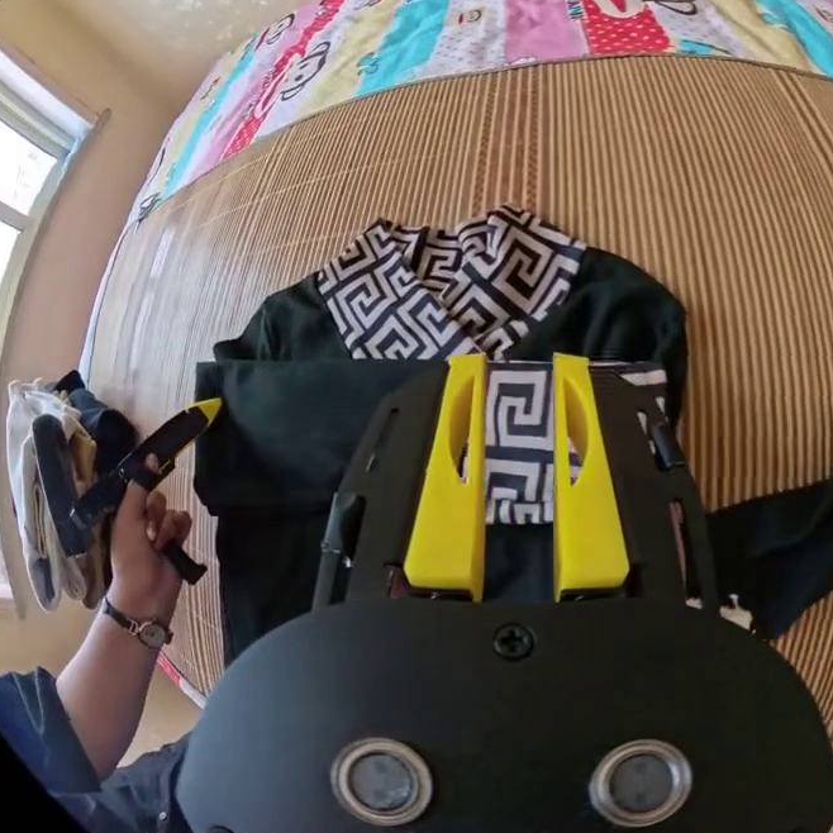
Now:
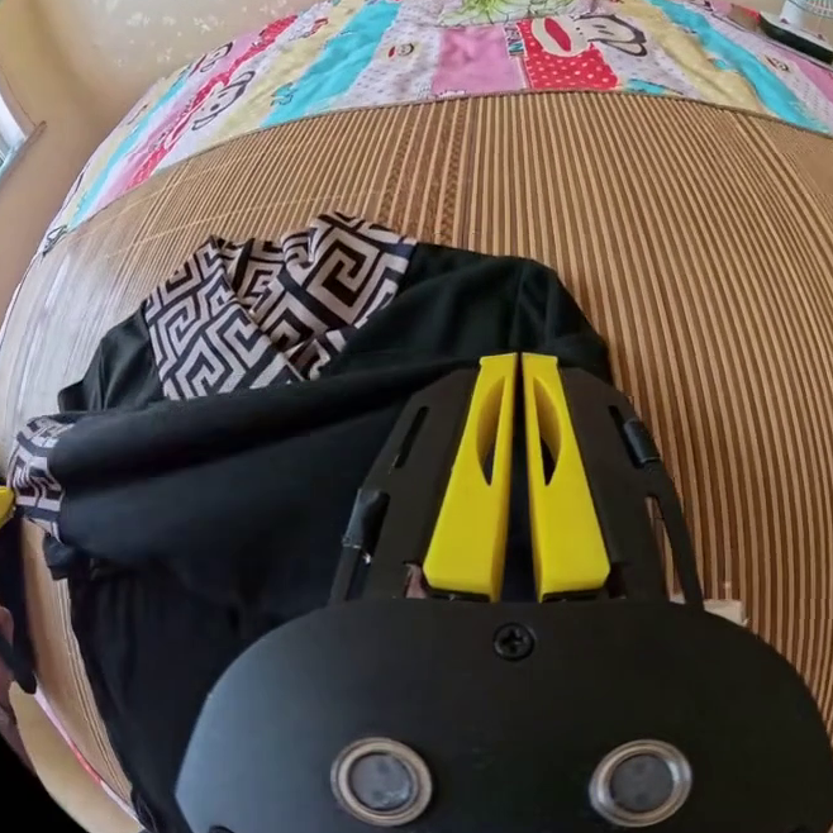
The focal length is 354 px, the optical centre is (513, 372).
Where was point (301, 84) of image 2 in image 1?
[382, 53]
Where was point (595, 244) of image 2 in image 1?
[647, 198]
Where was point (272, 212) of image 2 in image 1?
[385, 175]
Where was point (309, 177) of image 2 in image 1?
[412, 144]
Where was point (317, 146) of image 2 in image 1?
[412, 115]
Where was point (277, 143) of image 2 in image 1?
[374, 113]
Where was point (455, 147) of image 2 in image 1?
[533, 116]
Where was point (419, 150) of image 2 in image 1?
[503, 118]
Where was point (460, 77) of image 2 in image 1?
[528, 43]
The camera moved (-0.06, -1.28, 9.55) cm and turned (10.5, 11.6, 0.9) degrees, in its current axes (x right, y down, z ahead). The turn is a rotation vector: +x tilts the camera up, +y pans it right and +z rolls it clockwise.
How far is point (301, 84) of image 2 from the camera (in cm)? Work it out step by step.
Same point in image 1: (382, 53)
Lens distortion: too large to triangulate
Depth ≈ 40.4 cm
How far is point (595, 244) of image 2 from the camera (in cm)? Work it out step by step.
Same point in image 1: (647, 198)
Lens distortion: too large to triangulate
Depth ≈ 24.7 cm
